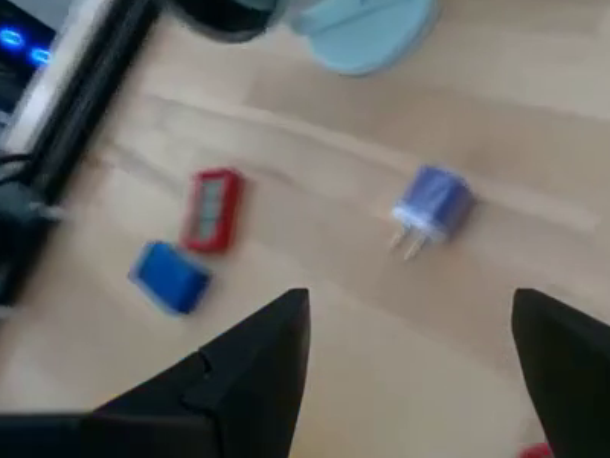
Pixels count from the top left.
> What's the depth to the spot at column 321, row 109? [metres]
0.367 metres.
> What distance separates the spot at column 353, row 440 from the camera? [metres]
0.275 metres.
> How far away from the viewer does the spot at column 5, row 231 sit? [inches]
20.4 inches.
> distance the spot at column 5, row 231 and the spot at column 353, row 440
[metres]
0.414 metres.
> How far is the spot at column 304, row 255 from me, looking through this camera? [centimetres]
33.4 centimetres.
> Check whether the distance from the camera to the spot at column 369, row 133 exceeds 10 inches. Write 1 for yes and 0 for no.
1
